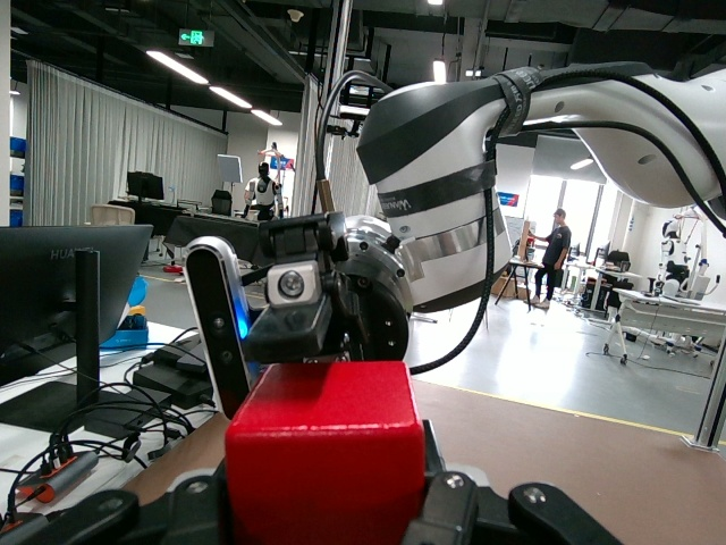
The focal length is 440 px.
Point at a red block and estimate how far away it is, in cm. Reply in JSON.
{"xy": [326, 454], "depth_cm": 10.7}
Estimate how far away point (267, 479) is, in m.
0.108
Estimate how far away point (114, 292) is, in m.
1.077
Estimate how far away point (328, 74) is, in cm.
127.9
